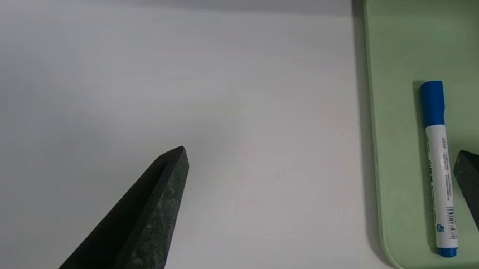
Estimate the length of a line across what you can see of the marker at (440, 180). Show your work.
Physical size ≈ 14.3 cm
Edge pixels: (430, 81), (448, 257)
Size in pixels = √((448 - 430)² + (257 - 81)²) = 177 px
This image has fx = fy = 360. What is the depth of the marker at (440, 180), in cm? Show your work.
Depth = focal length × physical size / size in pixels = 360 × 14.3 / 177 = 29.1 cm
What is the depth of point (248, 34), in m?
0.297
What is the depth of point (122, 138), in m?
0.269
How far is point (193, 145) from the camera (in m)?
0.276
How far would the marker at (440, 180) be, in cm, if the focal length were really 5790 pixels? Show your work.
Depth = focal length × physical size / size in pixels = 5790 × 14.3 / 177 = 467.8 cm
